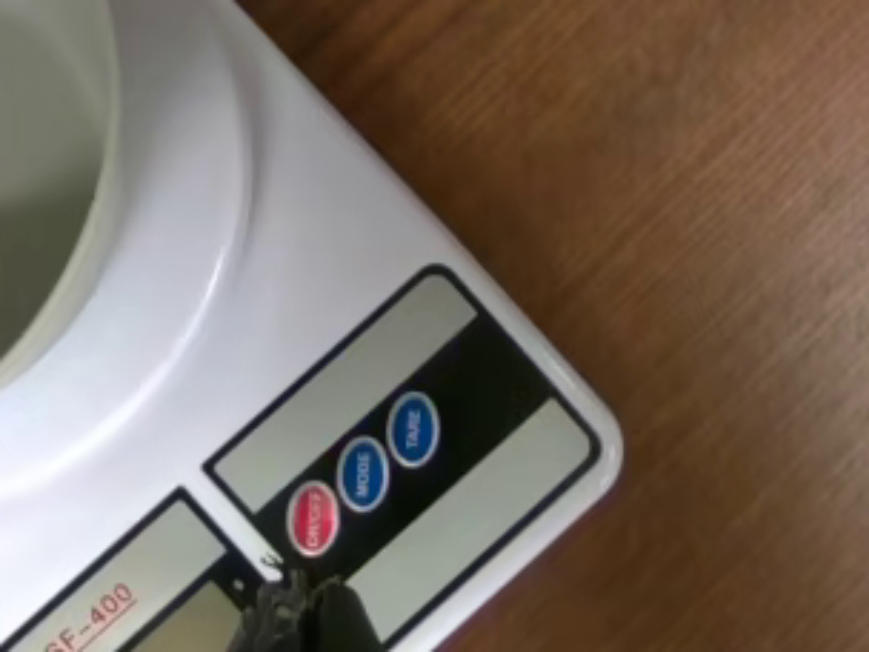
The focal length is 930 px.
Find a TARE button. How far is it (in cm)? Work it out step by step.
Position in the image: (364, 478)
Opposite edges: (363, 436), (363, 510)
Size in pixels = 510 − 436 = 74 px
Real size ≈ 1.6 cm
Distance = focal length × real size / size in pixels = 930 × 1.6 / 74 = 20.1 cm
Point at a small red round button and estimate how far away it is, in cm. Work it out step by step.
Position in the image: (313, 519)
Opposite edges: (313, 481), (313, 556)
Size in pixels = 556 − 481 = 75 px
Real size ≈ 1.6 cm
Distance = focal length × real size / size in pixels = 930 × 1.6 / 75 = 19.8 cm
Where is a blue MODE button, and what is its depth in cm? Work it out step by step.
Position in the image: (415, 430)
Opposite edges: (413, 393), (413, 467)
Size in pixels = 467 − 393 = 74 px
Real size ≈ 1.6 cm
Distance = focal length × real size / size in pixels = 930 × 1.6 / 74 = 20.1 cm
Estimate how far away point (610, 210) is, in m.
0.22
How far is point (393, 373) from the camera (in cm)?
20.0
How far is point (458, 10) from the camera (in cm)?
23.1
